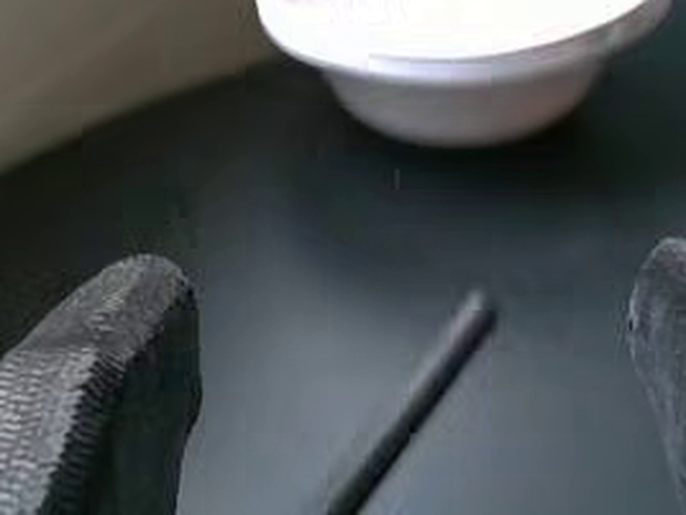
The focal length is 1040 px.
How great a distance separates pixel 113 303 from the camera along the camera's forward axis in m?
0.086

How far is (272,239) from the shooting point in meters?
0.366

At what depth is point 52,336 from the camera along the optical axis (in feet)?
0.260

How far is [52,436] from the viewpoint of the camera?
0.220 ft

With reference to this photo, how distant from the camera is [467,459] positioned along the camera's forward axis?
28.6 centimetres

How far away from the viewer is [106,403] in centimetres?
7.2

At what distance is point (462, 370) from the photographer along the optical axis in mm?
311

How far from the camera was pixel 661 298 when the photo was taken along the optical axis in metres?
0.100

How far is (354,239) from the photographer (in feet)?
1.186
